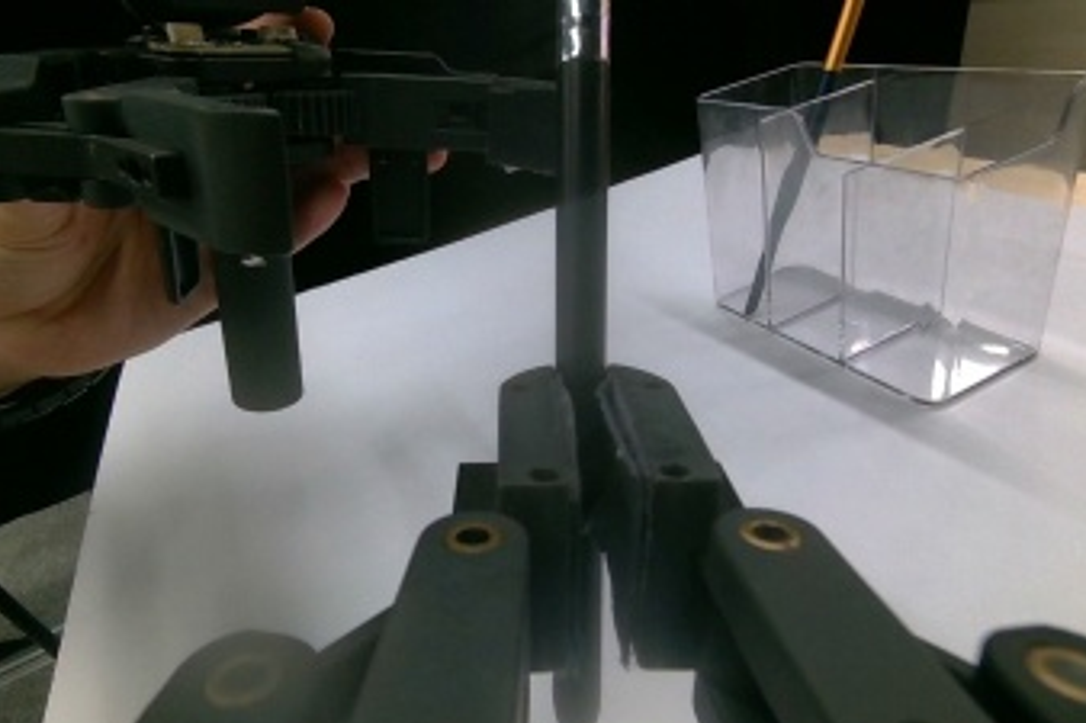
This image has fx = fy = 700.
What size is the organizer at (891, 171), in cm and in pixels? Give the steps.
True size ≈ 12.8 cm
Edges: (710, 228), (1060, 239)
Size in the image = √((1060 - 710)² + (239 - 228)²) = 350 px
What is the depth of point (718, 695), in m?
0.071
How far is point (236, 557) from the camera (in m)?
0.262
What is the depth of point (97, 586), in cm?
26.6
